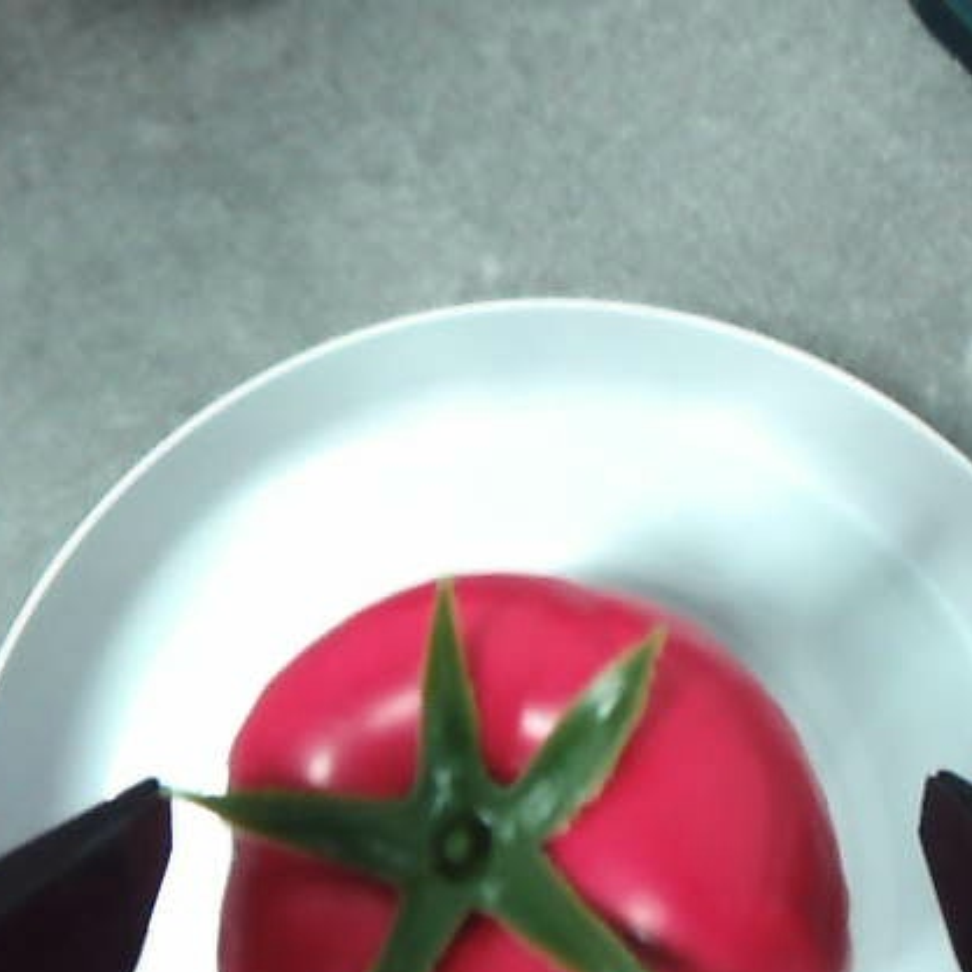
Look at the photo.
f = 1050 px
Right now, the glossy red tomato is 19 millimeters from the gripper tips.
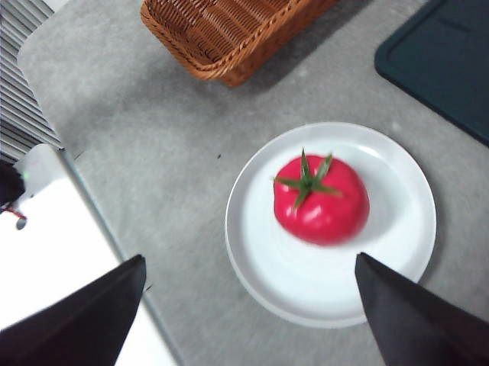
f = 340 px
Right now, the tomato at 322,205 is 154 millimeters from the gripper tips.
